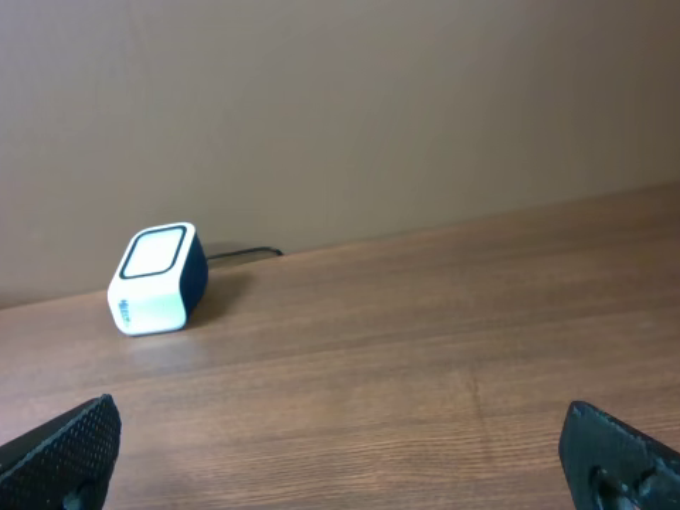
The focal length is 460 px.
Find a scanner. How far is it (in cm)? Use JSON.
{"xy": [155, 279], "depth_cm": 51.1}
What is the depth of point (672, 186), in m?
0.594
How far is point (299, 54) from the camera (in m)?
0.536
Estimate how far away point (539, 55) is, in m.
0.532
